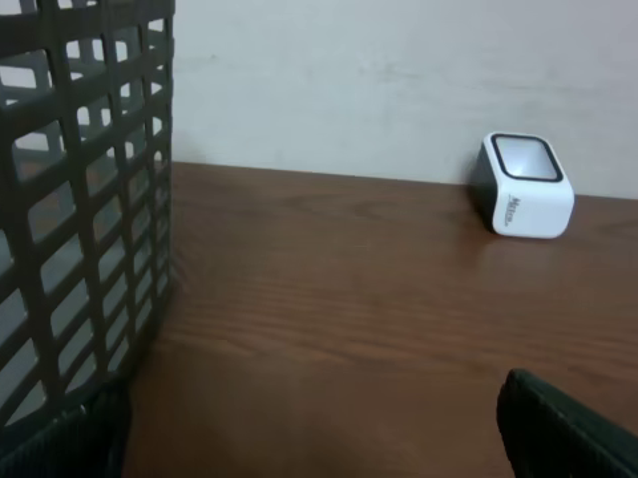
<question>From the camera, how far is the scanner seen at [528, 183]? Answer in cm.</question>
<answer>47.5</answer>
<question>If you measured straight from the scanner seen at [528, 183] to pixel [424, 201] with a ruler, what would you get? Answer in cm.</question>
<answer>12.9</answer>
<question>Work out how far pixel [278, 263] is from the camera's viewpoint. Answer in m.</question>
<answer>0.418</answer>
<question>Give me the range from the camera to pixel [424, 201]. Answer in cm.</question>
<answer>56.4</answer>
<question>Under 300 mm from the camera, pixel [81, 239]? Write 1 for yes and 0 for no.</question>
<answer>1</answer>
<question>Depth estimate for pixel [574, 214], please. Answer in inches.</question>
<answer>22.2</answer>
